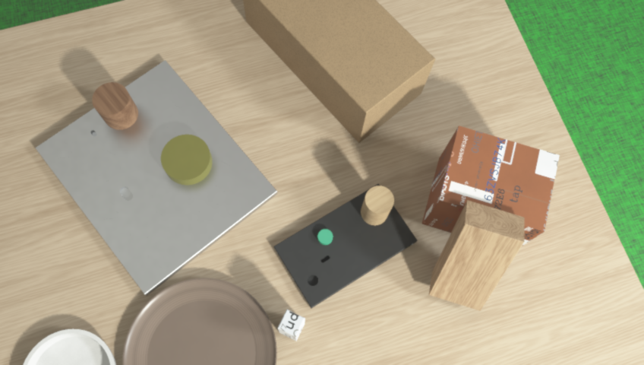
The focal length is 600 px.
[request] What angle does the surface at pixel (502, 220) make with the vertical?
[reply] 63 degrees.
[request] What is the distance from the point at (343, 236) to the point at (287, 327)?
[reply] 5 inches.
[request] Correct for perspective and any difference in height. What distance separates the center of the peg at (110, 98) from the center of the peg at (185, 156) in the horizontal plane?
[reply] 4 inches.
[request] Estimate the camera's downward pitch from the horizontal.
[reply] 71 degrees.
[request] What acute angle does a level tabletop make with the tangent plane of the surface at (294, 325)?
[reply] 0 degrees.
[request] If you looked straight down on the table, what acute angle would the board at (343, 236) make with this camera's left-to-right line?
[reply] 32 degrees.
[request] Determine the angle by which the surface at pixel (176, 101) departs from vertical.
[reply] 90 degrees.
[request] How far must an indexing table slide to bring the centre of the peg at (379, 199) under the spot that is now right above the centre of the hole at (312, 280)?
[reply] 4 inches.
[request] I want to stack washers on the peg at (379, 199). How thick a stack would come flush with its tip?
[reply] 2 inches.
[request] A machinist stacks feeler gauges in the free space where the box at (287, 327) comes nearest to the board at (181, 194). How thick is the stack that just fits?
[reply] 4 inches.
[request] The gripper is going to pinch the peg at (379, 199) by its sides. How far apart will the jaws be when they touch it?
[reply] 1 inch.
